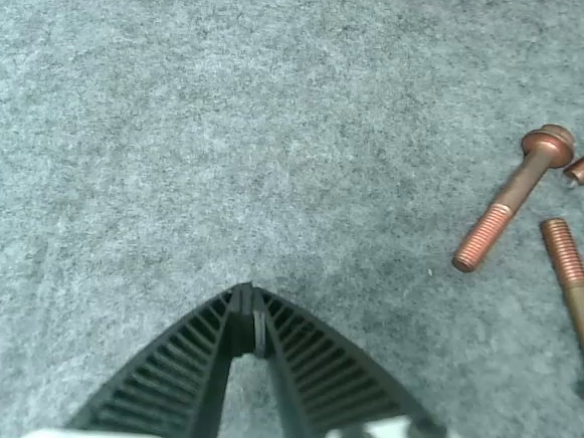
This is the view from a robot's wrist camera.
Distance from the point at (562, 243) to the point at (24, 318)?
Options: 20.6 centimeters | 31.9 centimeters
20.6 centimeters
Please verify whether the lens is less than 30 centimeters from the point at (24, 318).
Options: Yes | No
Yes
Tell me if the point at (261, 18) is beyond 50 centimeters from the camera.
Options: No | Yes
No
